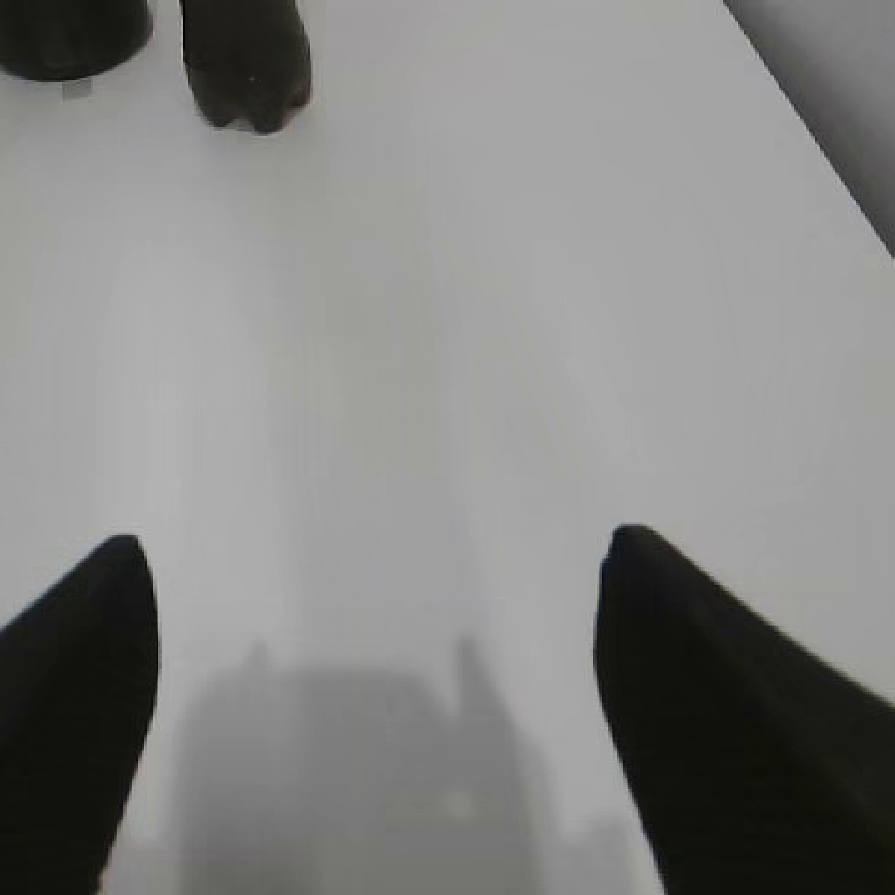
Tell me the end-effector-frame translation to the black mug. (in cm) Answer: Left 15.2 centimetres; up 5.5 centimetres; forward 37.1 centimetres.
